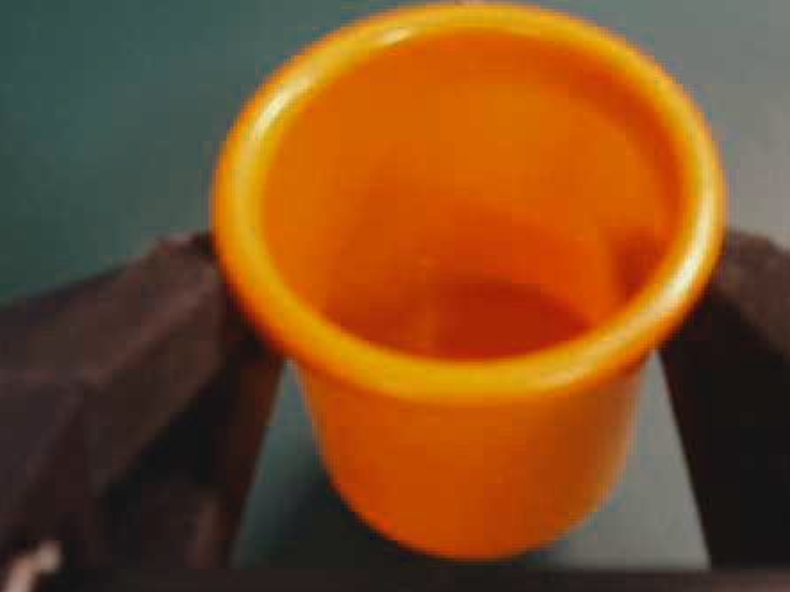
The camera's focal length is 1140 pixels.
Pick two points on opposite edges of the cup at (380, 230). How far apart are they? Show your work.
Actual size ~ 5.1 cm
Edge pixels: (221, 157), (647, 353)
Size in the image = sqrt((647 - 221)**2 + (353 - 157)**2) = 469 px
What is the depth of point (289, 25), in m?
0.239
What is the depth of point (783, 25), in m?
0.234
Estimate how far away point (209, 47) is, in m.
0.235
